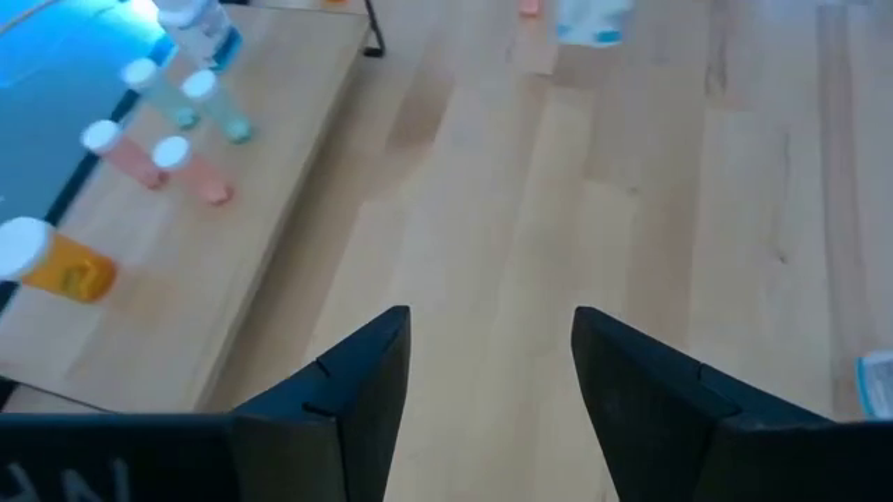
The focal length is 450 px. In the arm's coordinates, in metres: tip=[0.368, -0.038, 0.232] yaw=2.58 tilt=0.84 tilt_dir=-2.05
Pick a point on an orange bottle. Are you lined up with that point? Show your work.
Orange bottle: at (48, 262)
Where the gripper would land if lowered straight down: (496, 438)
Offset right in the image: about -0.305 m
Offset up in the image: about 0.107 m
Image right, in the arm's axes = (cos(yaw), sin(yaw)) = (cos(2.58), sin(2.58)) = (-0.846, 0.533)
Image up, in the arm's axes = (-sin(yaw), cos(yaw)) = (-0.533, -0.846)
Move = offset right * image right + offset up * image up = -0.305 * (-0.846, 0.533) + 0.107 * (-0.533, -0.846) = (0.201, -0.253) m
Goal = tip + move = (0.368, -0.038) + (0.201, -0.253) = (0.569, -0.291) m
Distance to move = sqrt(0.201^2 + (-0.253)^2) = 0.323 m
Lined up (within 0.02 m)? 0.323 >= 0.02, so no
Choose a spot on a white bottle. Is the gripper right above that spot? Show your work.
White bottle: at (197, 23)
Where the gripper would land if lowered straight down: (496, 438)
Offset right in the image: about -0.246 m
Offset up in the image: about 0.333 m
Image right, in the arm's axes = (cos(yaw), sin(yaw)) = (cos(2.58), sin(2.58)) = (-0.846, 0.533)
Image up, in the arm's axes = (-sin(yaw), cos(yaw)) = (-0.533, -0.846)
Move = offset right * image right + offset up * image up = -0.246 * (-0.846, 0.533) + 0.333 * (-0.533, -0.846) = (0.031, -0.413) m
Goal = tip + move = (0.368, -0.038) + (0.031, -0.413) = (0.399, -0.451) m
Distance to move = sqrt(0.031^2 + (-0.413)^2) = 0.414 m
Lined up (within 0.02 m)? 0.414 >= 0.02, so no
